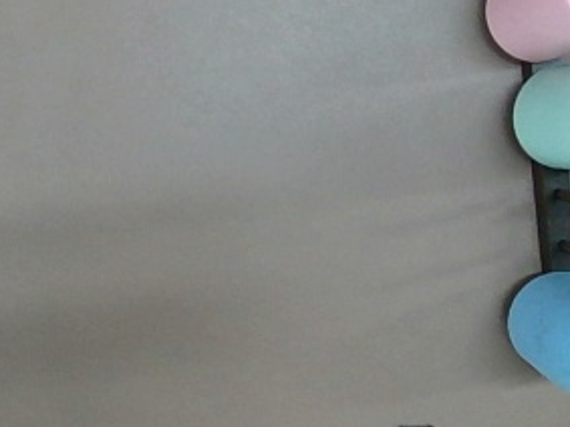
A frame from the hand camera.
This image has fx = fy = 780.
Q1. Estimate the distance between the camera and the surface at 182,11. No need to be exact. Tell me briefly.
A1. Maybe 0.57 m.

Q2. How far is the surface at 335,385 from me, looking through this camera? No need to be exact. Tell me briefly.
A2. Roughly 0.63 m from the viewpoint.

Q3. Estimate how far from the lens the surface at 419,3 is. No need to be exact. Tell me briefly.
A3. About 0.58 m.

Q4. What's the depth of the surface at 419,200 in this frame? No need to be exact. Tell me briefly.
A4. About 0.61 m from the camera.

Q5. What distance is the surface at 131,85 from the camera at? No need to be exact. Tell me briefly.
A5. Close to 0.58 m.

